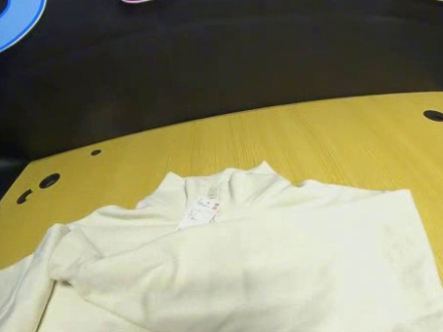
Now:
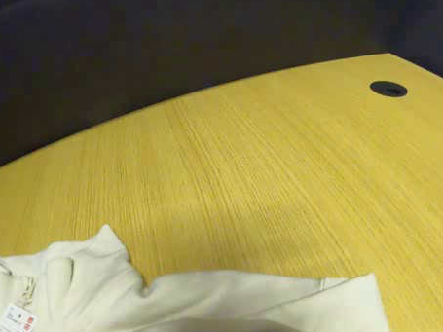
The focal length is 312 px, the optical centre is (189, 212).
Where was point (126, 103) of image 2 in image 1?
[263, 101]
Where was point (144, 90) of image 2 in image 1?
[278, 94]
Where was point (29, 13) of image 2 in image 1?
[222, 28]
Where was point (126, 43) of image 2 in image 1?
[275, 61]
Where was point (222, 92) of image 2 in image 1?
[327, 104]
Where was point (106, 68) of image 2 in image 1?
[259, 75]
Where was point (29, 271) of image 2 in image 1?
[208, 183]
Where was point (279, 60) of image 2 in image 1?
[366, 88]
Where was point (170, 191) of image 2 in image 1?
[300, 153]
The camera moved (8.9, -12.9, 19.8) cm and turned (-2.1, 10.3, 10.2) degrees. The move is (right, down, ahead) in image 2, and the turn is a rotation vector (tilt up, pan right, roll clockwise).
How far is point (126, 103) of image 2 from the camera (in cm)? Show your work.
In image 1: (263, 101)
Lens distortion: too large to triangulate
Depth ≈ 42.8 cm
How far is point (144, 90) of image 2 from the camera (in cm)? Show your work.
In image 1: (278, 94)
Lens distortion: too large to triangulate
Depth ≈ 41.4 cm
